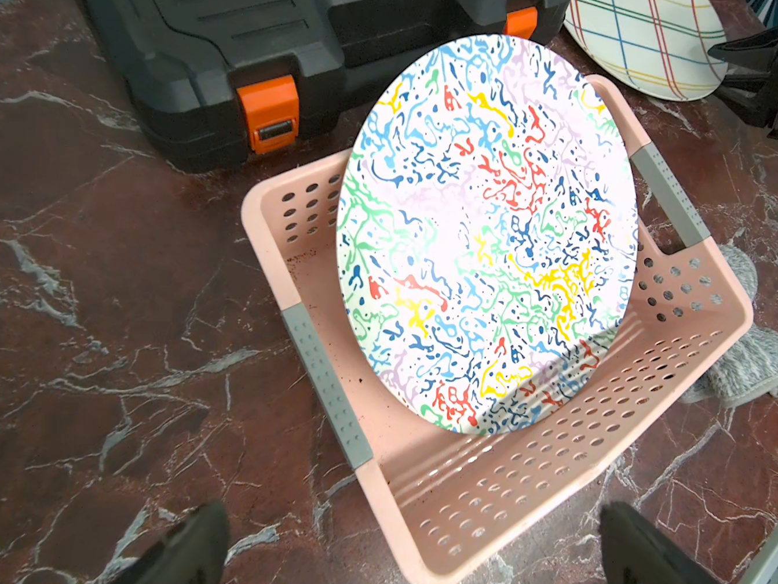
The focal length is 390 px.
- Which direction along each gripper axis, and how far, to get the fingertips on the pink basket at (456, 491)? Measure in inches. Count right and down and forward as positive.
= 1.2, 5.2, 4.3
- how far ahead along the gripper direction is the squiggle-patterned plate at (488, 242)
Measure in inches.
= 7.8
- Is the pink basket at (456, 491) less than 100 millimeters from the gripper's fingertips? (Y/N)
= N.
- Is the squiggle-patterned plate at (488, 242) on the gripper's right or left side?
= right
